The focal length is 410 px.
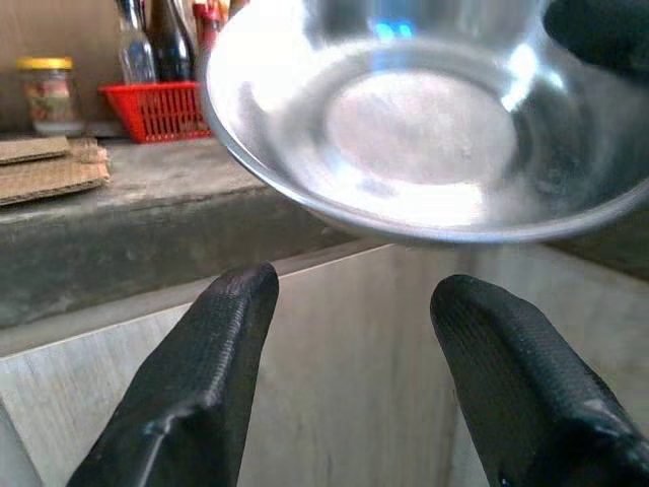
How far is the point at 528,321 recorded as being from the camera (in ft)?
0.238

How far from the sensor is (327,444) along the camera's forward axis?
1.759 feet

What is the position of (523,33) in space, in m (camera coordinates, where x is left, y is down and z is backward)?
(-0.094, -0.099, -0.197)

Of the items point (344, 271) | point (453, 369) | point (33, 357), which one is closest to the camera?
point (453, 369)

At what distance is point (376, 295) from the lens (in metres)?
0.484

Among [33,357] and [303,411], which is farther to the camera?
[303,411]

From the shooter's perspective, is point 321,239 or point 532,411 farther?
point 321,239

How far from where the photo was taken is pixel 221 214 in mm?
355

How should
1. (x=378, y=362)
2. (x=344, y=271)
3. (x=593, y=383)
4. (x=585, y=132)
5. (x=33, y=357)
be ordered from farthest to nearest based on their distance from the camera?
(x=378, y=362) → (x=344, y=271) → (x=33, y=357) → (x=585, y=132) → (x=593, y=383)

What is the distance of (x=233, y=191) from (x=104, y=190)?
0.380 ft

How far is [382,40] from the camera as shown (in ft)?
0.694

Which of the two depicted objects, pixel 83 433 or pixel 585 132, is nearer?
pixel 585 132

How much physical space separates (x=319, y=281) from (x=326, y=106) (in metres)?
0.265

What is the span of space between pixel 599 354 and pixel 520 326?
45.8 centimetres

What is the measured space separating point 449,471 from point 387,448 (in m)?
0.203

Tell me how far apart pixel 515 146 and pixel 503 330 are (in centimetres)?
13.4

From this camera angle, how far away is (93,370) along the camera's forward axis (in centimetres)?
34.4

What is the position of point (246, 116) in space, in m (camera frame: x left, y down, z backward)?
(0.032, -0.050, -0.163)

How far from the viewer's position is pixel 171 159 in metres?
0.507

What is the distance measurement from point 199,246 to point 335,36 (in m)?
0.215

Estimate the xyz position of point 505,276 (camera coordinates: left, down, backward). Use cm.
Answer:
(-22.6, 4.4, -52.4)

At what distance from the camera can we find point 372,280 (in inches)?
18.61

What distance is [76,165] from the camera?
446mm
